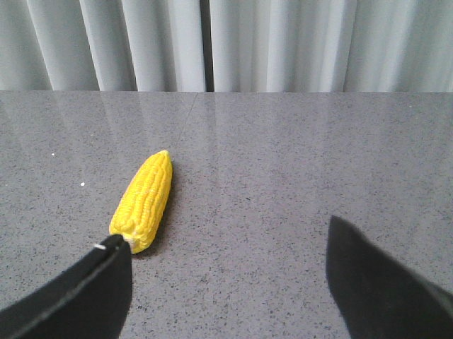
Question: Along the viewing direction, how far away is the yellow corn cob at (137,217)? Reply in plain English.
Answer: I'd say 35.7 centimeters.

